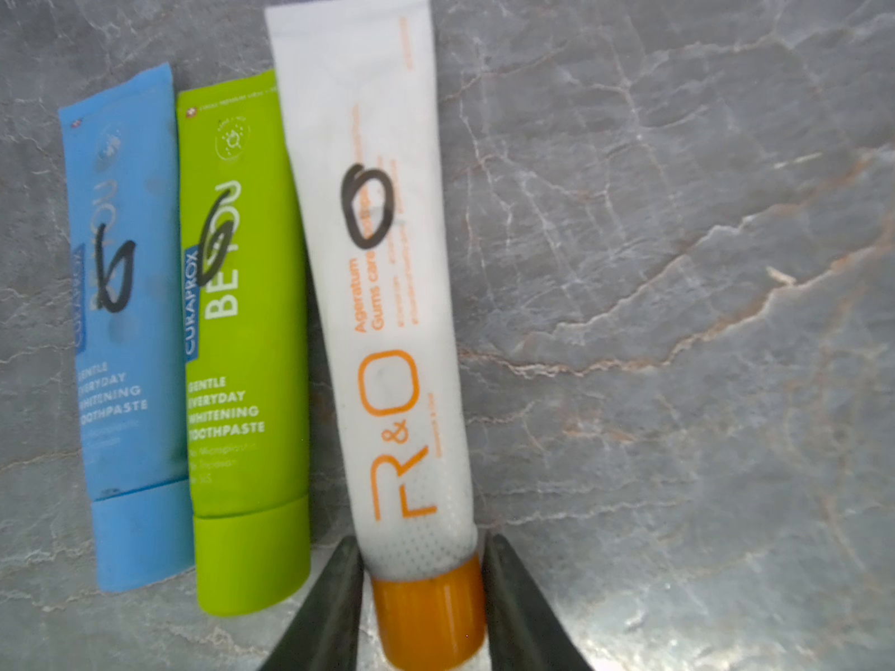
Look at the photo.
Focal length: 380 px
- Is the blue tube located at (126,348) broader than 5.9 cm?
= No.
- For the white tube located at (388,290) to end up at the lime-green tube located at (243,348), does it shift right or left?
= left
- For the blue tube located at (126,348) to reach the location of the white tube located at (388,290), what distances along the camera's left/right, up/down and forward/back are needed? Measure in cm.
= right 7.5, then up 1.3, then back 1.8
